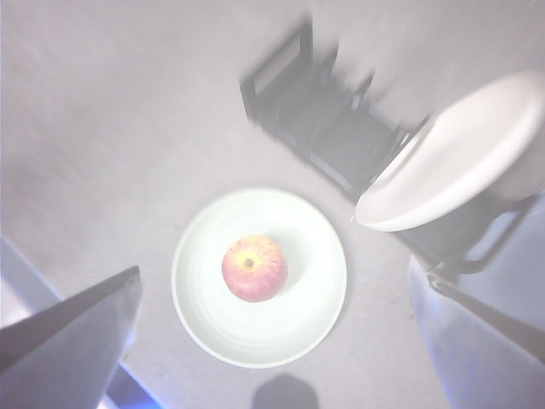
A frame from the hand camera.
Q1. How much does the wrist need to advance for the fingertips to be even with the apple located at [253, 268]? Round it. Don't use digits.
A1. twenty-three centimetres

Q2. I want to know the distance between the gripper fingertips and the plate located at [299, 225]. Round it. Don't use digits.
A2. thirty-three centimetres

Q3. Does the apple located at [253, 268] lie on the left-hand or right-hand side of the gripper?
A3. left

